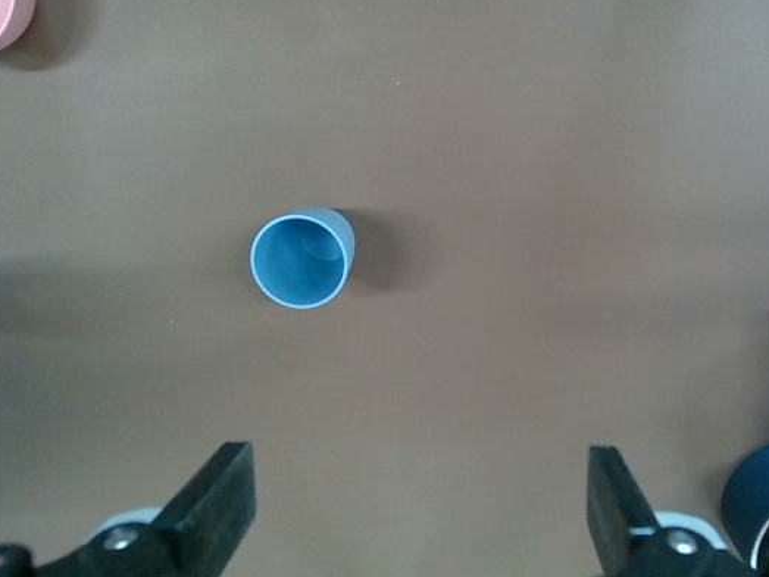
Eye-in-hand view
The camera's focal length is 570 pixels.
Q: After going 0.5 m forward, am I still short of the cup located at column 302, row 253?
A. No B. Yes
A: A
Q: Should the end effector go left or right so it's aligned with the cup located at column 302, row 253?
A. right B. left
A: B
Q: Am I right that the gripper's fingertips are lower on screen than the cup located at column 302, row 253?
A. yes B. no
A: A
